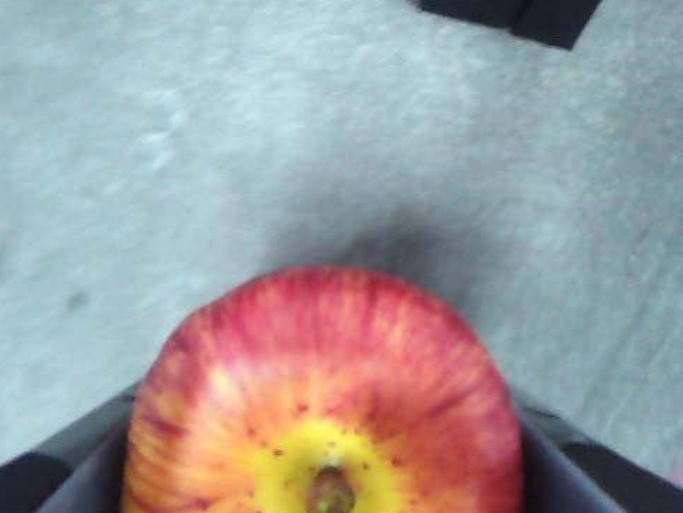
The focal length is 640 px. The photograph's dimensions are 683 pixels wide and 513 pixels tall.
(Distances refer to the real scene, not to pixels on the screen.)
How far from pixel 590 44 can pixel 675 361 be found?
0.084 meters

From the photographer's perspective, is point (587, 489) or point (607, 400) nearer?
point (587, 489)

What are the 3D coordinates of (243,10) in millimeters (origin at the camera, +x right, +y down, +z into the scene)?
(-27, -68, 178)

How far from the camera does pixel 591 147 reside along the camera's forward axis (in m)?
0.168

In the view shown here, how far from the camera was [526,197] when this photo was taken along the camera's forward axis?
0.548ft

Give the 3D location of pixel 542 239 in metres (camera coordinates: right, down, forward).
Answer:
(0.051, -0.004, 0.166)

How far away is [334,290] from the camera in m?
0.099

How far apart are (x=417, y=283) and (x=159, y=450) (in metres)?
0.089

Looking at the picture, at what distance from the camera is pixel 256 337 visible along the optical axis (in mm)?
96

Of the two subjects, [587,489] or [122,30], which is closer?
[587,489]

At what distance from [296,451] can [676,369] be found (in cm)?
11.1

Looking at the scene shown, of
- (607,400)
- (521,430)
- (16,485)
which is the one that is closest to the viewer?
(16,485)

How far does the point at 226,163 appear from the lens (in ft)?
0.566

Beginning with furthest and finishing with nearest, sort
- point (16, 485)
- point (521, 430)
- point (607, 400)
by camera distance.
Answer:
point (607, 400) → point (521, 430) → point (16, 485)

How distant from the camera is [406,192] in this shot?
0.169m

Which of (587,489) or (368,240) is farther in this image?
(368,240)

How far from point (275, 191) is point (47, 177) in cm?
6.3

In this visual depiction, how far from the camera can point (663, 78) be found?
0.555ft

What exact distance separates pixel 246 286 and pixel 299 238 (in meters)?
0.066

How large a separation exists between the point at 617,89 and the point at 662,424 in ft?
0.281

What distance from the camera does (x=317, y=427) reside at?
0.094 m

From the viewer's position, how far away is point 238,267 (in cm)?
16.8

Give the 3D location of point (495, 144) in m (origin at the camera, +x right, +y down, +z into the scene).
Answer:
(0.040, -0.029, 0.169)
